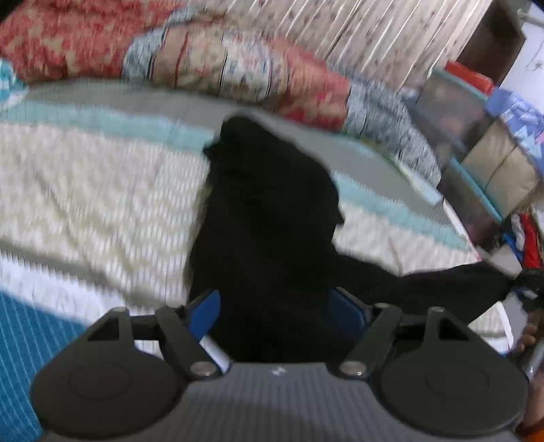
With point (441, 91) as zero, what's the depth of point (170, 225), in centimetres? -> -71.7 centimeters
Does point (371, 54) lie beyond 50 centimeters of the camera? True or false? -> True
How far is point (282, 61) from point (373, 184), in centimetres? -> 41.5 centimeters
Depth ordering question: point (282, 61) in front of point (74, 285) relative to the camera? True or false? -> False
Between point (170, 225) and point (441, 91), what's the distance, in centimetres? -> 145.5 centimeters
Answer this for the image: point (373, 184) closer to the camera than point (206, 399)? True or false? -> False
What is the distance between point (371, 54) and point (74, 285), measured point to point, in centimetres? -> 152.5 centimeters
